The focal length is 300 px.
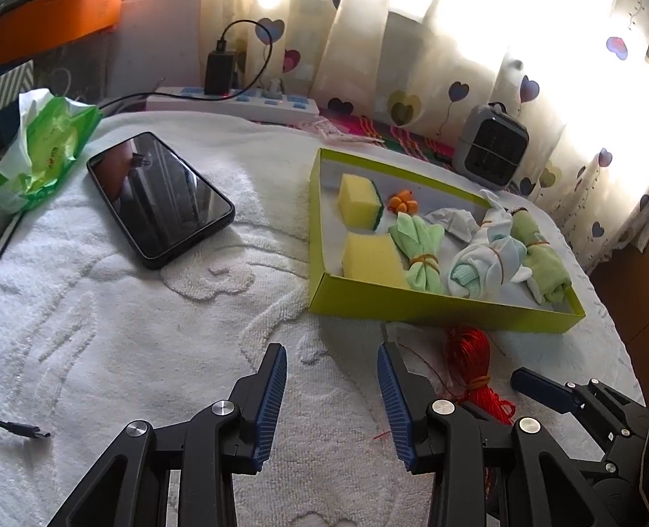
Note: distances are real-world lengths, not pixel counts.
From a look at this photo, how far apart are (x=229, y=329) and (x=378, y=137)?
40.3cm

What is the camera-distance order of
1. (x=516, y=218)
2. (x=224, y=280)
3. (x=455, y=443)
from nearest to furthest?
(x=455, y=443), (x=224, y=280), (x=516, y=218)

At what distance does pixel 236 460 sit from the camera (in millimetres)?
62

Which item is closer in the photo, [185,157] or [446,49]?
[185,157]

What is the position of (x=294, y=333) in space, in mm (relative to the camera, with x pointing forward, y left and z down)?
(166, 17, 40)

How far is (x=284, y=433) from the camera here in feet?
0.411

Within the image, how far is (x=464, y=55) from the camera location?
14.92 inches

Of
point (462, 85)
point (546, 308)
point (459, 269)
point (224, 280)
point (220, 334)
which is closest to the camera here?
point (220, 334)

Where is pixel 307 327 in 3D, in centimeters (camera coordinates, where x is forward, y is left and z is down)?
(17.0, 1.0, 3.7)

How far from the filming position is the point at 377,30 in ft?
1.132

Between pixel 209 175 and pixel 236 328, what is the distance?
139mm

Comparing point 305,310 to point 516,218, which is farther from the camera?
point 516,218

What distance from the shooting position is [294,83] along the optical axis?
44.1cm

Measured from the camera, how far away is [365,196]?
216mm

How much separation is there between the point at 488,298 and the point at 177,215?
23.6 centimetres

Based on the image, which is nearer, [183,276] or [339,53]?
[183,276]

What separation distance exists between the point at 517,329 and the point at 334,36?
1.494 ft

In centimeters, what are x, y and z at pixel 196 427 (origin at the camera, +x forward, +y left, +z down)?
(6.6, 3.5, 4.4)

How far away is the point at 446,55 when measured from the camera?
38.7 centimetres

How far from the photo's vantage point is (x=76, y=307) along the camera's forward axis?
130 mm

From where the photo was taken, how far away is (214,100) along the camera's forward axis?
13.21 inches

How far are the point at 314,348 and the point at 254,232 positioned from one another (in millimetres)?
97

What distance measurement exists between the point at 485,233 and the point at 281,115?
0.304 meters
